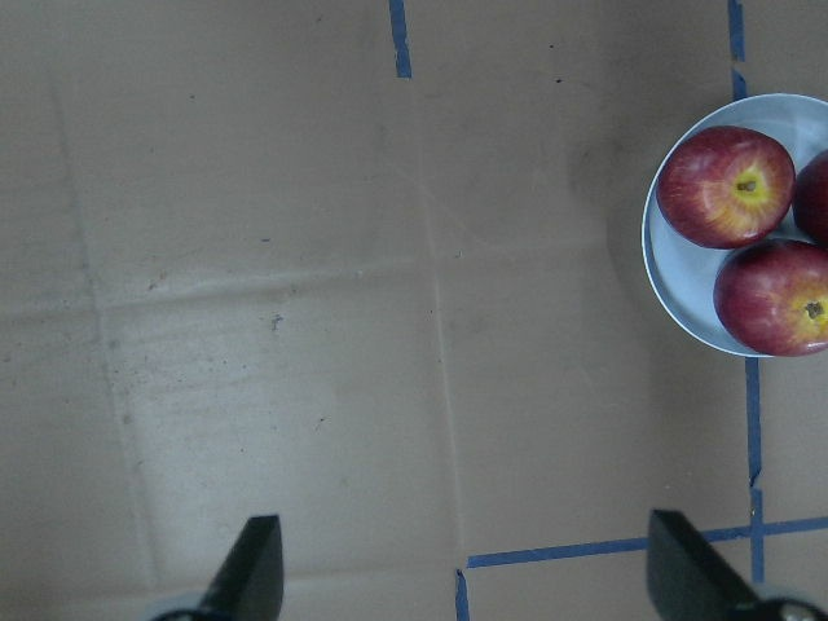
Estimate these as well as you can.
gripper centering move for the apple at column 726, row 181:
Right by 0.176 m / up by 0.118 m.
sideways and up-down end effector shift to the plate at column 682, row 268:
Right by 0.181 m / up by 0.063 m.
